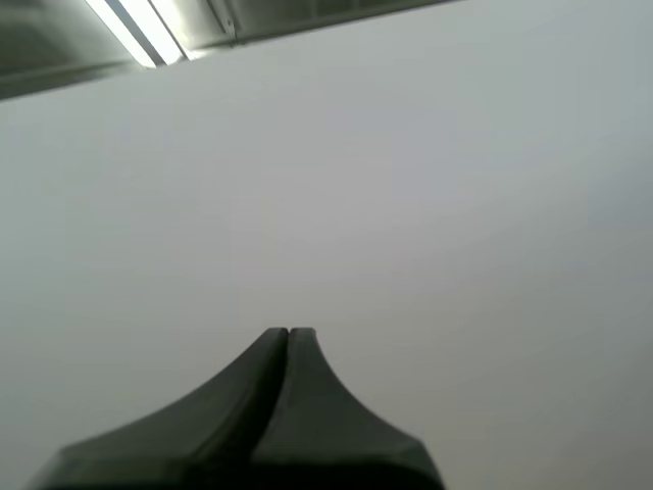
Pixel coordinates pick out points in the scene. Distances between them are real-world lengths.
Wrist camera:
[request] I'm wondering how far point (177, 195) is from point (463, 157). Answer in a sentence.
[reply] Taking depth into account, point (463, 157) and point (177, 195) are 0.352 metres apart.
[request] How far back from the lens is point (572, 219)? Answer in a sentence.
[reply] Along the camera's viewing axis, point (572, 219) is 0.450 metres out.
[request] What is the distance between the camera and point (469, 59)? Answer in a sentence.
[reply] Point (469, 59) appears at a camera distance of 0.498 metres.
[request] Point (362, 350) is how far from point (572, 219)? Answer in a sentence.
[reply] The direct distance between point (572, 219) and point (362, 350) works out to 0.282 metres.
[request] Give me the direct distance from point (283, 305) to point (469, 59). Answer in a sentence.
[reply] A straight line from point (283, 305) to point (469, 59) would be 0.383 metres long.
